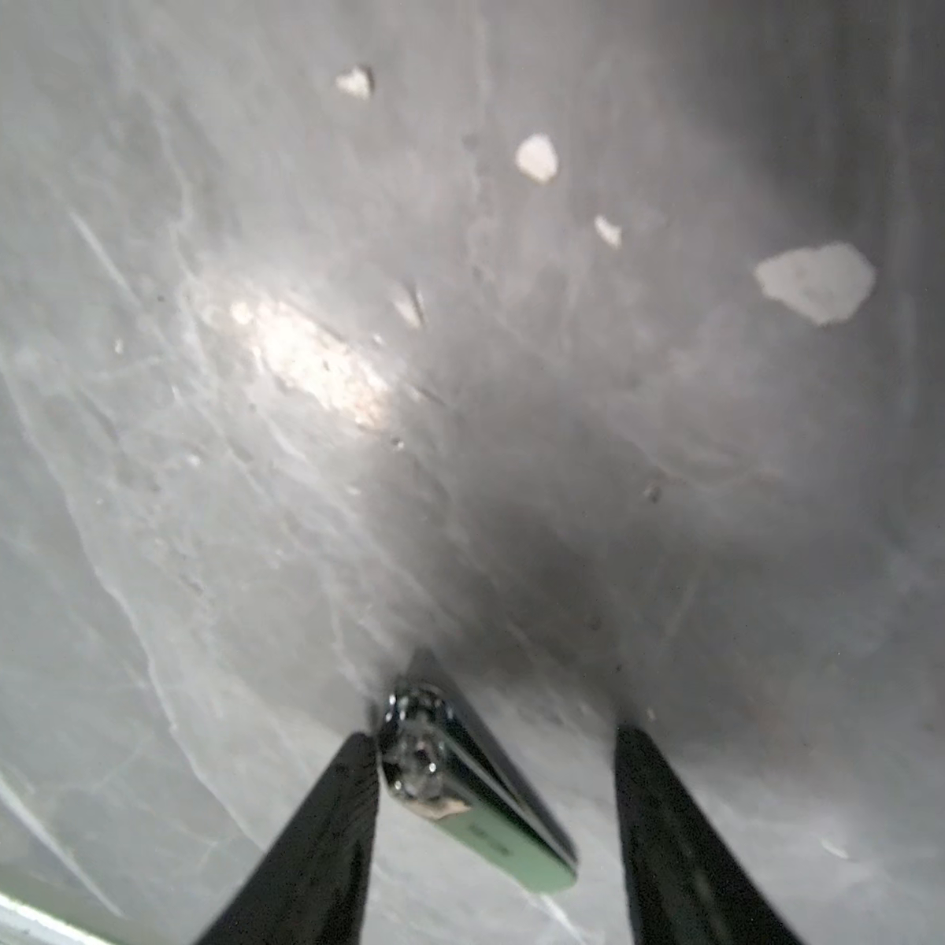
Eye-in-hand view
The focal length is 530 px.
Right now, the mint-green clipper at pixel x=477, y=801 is 0.2in from the gripper tips.
